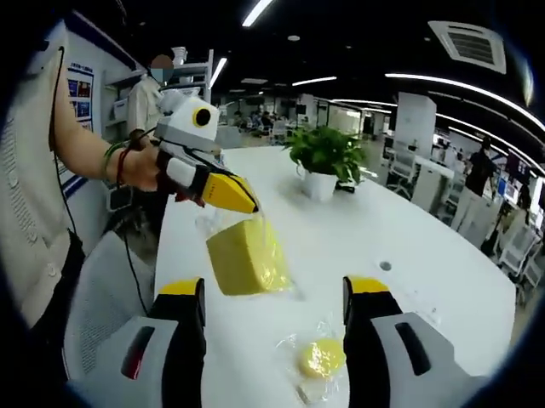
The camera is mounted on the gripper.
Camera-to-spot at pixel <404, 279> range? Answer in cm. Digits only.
37
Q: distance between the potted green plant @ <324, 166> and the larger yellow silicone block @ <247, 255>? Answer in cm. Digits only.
61
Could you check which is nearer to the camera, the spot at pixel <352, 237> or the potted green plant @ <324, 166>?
spot at pixel <352, 237>
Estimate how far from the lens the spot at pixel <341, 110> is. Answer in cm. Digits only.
506
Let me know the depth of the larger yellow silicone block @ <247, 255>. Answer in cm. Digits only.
15
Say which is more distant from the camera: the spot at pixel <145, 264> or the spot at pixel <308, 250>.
spot at pixel <308, 250>
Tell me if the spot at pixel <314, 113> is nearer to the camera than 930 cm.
Yes.
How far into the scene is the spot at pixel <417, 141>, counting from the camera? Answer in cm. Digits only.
364
